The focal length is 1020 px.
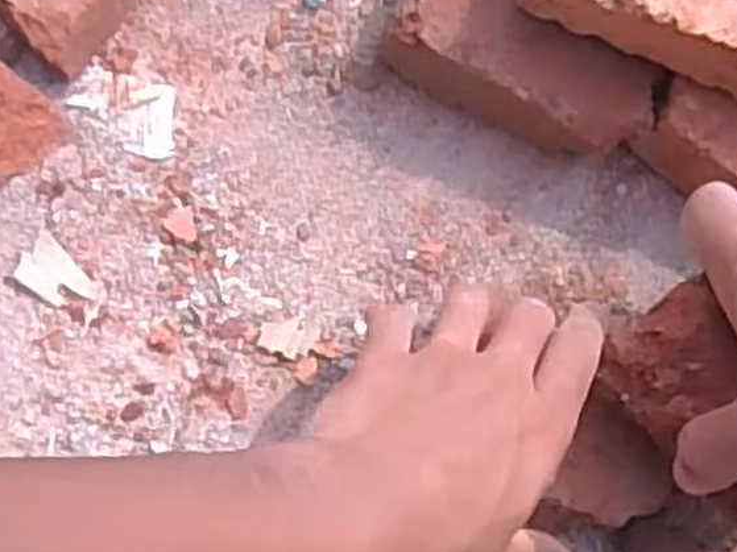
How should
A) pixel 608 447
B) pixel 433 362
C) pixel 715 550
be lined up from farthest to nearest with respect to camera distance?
pixel 715 550 → pixel 608 447 → pixel 433 362

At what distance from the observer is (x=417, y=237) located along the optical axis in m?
0.49

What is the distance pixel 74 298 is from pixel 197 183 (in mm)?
77

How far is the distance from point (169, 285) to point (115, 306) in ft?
0.09

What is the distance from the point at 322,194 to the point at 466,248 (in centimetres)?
7.3

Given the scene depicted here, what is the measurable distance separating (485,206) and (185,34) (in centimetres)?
16.5

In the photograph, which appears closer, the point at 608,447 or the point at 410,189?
the point at 608,447

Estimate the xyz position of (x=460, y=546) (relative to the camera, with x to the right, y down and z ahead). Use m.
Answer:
(0.031, 0.092, 0.342)

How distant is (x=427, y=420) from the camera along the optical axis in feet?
1.17

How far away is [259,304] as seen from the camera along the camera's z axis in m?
0.48

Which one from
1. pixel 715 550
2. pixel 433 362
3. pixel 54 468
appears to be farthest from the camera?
pixel 715 550

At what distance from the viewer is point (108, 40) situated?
0.49m

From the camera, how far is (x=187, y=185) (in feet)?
1.57

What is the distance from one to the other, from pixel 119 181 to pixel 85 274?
47 mm

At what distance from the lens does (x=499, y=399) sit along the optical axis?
370 mm

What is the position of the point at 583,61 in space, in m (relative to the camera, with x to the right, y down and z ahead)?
(0.094, -0.094, 0.452)

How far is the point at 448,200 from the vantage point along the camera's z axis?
0.49 meters

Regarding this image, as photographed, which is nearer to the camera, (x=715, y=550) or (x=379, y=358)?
(x=379, y=358)

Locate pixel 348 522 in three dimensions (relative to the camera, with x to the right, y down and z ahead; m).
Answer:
(-0.006, 0.076, 0.309)

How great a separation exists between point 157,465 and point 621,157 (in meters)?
0.30

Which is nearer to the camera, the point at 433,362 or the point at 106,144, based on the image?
the point at 433,362

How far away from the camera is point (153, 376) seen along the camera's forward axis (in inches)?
18.52

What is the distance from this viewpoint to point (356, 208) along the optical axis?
0.49 metres
